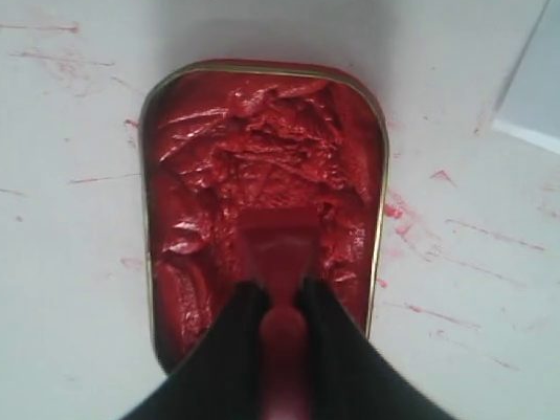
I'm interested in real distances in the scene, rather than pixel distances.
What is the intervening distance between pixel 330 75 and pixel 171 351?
0.401ft

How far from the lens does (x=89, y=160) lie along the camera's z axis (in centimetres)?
20.0

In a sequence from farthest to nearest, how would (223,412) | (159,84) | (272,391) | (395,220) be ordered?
(395,220)
(159,84)
(272,391)
(223,412)

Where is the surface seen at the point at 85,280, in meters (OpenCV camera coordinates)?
(-0.083, 0.030, 0.222)

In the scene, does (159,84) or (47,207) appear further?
(47,207)

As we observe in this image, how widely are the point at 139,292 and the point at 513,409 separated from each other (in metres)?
0.161

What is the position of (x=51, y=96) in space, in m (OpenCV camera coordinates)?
(-0.086, -0.042, 0.191)

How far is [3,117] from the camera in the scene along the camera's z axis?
0.649 ft

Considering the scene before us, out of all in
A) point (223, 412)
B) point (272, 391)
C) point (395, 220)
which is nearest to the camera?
point (223, 412)

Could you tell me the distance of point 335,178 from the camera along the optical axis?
182 mm

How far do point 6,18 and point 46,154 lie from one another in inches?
2.01

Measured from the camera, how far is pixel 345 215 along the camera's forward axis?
0.184 metres

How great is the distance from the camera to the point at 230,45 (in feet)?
0.575

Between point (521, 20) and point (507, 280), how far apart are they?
3.65 inches

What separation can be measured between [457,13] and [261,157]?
0.081 m

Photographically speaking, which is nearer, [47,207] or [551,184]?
[551,184]

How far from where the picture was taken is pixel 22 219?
0.215 m

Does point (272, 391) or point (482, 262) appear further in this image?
point (482, 262)

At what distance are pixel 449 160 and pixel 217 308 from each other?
105mm

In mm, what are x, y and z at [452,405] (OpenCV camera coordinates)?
(71, 81, 221)

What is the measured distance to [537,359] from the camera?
207mm

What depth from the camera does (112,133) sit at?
0.194 meters

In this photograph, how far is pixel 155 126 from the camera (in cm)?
17.5
